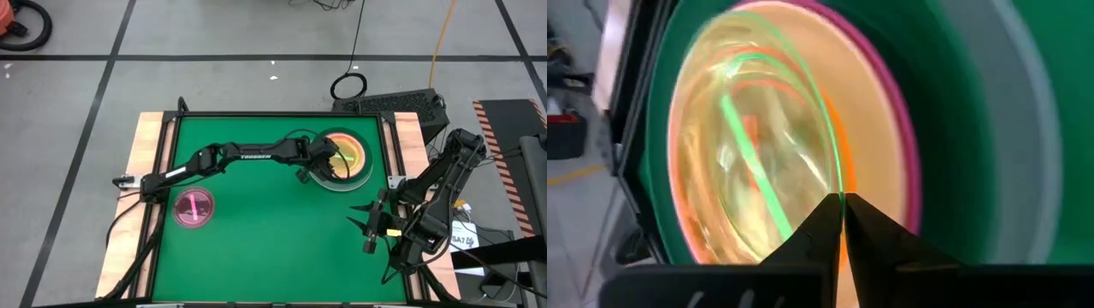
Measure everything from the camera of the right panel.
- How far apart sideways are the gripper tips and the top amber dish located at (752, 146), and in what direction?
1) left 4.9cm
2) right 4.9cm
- 1
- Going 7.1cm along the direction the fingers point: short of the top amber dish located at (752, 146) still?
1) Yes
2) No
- 2
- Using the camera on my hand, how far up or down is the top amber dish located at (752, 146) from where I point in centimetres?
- up 0.8cm
